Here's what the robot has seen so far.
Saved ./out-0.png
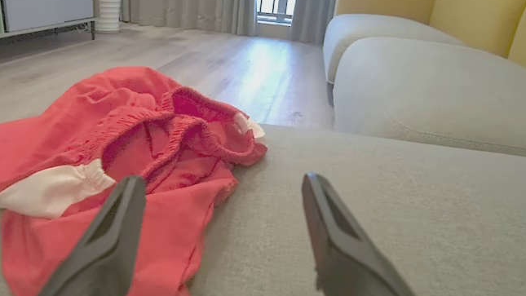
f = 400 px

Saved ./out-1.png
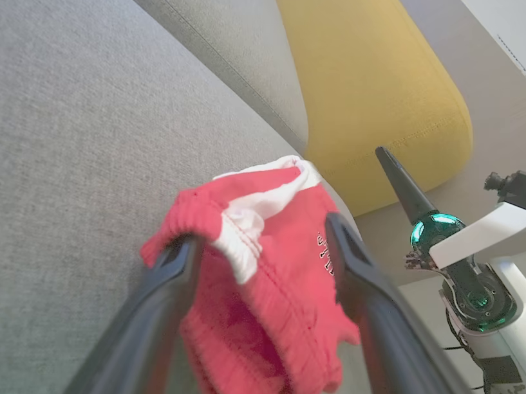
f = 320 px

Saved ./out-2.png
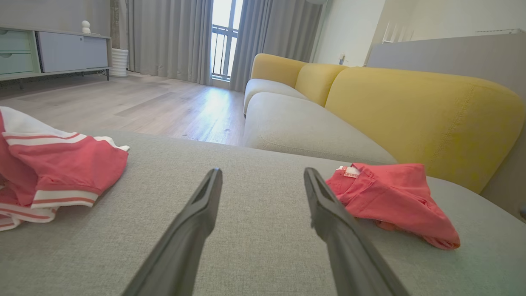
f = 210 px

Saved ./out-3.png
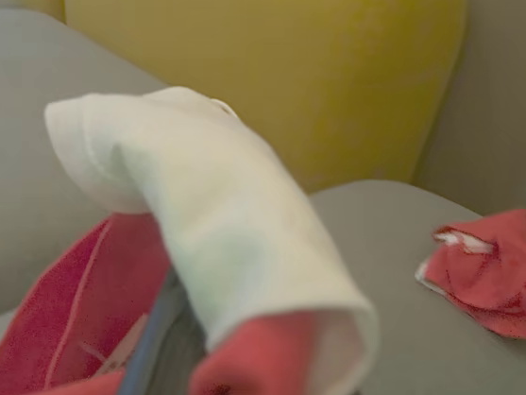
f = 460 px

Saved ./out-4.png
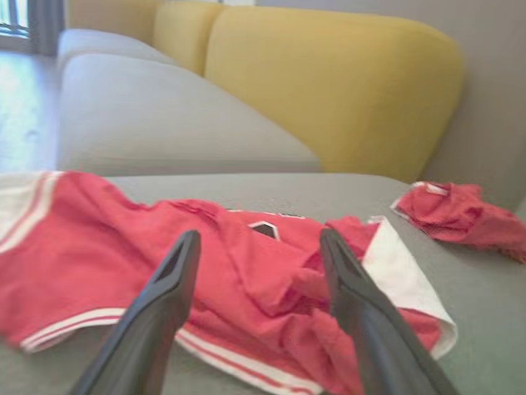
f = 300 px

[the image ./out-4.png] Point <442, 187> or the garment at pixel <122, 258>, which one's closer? the garment at pixel <122, 258>
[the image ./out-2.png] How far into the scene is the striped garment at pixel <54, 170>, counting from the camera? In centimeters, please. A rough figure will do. approximately 19 centimeters
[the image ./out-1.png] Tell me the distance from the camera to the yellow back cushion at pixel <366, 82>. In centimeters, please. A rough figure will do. approximately 77 centimeters
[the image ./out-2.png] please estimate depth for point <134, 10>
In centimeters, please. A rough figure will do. approximately 318 centimeters
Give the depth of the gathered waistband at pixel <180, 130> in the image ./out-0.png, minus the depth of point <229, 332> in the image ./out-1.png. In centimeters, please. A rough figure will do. 17 centimeters
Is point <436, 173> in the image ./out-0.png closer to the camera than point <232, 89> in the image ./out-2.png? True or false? true
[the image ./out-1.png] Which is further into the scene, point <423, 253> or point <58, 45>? point <423, 253>
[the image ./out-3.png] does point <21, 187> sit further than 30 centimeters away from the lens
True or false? true
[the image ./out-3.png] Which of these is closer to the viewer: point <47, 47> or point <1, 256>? point <1, 256>
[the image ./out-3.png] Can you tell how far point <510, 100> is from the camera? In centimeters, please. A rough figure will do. approximately 83 centimeters
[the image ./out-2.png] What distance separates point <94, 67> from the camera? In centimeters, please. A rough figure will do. approximately 224 centimeters
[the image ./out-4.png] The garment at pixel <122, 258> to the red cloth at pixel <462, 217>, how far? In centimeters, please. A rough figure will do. approximately 38 centimeters
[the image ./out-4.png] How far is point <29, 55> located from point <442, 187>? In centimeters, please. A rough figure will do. approximately 352 centimeters
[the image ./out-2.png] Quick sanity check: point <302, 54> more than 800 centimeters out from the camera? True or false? false
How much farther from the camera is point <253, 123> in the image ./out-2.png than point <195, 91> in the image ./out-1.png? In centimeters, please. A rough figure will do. 65 centimeters
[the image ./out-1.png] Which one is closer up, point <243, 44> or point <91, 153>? point <91, 153>
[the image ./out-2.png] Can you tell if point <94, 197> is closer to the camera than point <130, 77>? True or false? true
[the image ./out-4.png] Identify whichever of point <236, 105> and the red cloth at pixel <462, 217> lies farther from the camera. point <236, 105>
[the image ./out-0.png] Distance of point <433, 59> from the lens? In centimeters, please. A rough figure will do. approximately 118 centimeters
